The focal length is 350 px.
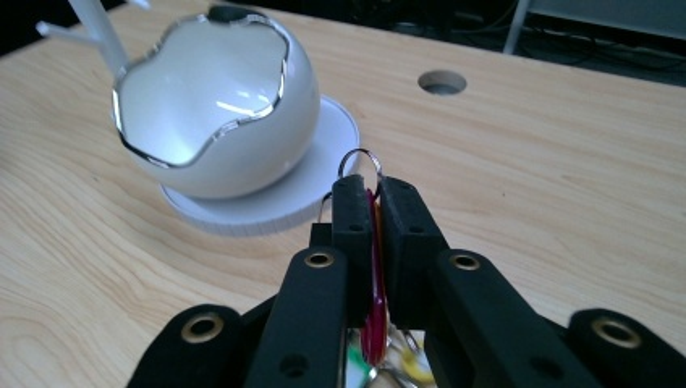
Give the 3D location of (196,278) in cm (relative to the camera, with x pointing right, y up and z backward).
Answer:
(-9.5, -5.5, -23.0)

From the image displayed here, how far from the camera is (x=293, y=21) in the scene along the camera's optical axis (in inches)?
19.29

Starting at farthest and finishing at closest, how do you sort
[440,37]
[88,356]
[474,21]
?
[474,21]
[440,37]
[88,356]

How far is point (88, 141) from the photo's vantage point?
0.337 meters

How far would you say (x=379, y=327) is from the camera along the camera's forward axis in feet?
0.281

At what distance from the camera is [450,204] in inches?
10.18

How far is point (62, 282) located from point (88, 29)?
0.198 meters

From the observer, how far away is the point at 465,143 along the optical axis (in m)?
0.302

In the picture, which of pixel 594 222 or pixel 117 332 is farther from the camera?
pixel 594 222

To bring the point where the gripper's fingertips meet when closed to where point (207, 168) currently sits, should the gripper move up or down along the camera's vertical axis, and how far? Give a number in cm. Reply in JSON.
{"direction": "up", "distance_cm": 2.3}

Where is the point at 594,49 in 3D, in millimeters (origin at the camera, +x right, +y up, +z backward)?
(1216, 701, -1672)

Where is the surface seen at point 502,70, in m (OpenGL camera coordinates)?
(0.173, 0.134, -0.375)

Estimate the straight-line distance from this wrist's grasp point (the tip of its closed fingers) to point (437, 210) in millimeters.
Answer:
155

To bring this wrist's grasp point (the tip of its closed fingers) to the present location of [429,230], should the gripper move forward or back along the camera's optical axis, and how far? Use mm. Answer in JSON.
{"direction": "back", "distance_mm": 31}

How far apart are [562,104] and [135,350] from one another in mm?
395

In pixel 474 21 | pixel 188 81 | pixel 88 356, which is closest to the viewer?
pixel 88 356

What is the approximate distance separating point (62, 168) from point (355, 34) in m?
0.353

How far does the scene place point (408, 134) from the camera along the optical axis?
1.028 feet

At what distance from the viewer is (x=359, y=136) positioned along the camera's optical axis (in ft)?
1.035

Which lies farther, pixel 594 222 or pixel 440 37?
pixel 440 37

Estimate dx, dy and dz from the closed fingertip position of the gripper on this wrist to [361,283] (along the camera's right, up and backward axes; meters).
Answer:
(-0.004, -0.013, 0.029)

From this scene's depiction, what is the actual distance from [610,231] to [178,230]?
0.303 meters

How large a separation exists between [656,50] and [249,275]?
2.153 m

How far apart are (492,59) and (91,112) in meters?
0.441

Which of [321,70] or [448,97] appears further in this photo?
[321,70]

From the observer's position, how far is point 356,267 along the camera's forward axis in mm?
83

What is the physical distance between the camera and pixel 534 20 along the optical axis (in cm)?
176.9
